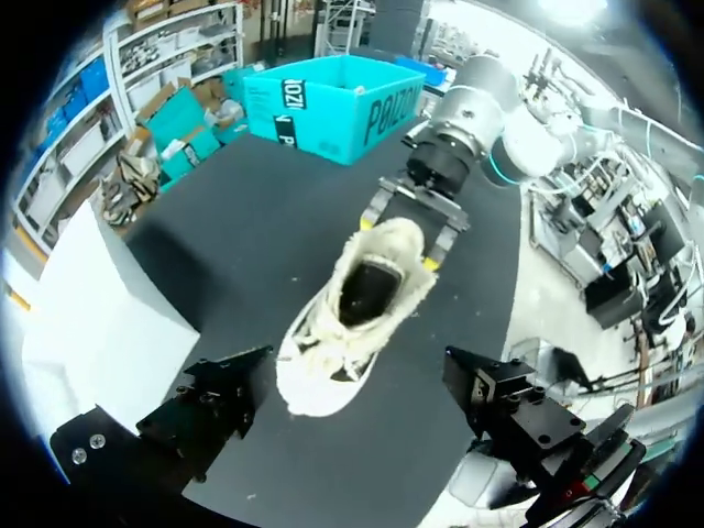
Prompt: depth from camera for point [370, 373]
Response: 25.7 cm

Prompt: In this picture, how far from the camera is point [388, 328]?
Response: 19.9 cm

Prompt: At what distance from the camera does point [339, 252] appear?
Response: 33.0 cm

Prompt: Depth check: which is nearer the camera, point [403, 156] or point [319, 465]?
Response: Point [319, 465]

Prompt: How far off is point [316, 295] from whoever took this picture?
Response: 29.3 cm

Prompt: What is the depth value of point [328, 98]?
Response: 30.3 cm

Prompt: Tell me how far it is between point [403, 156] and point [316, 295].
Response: 37.2 cm

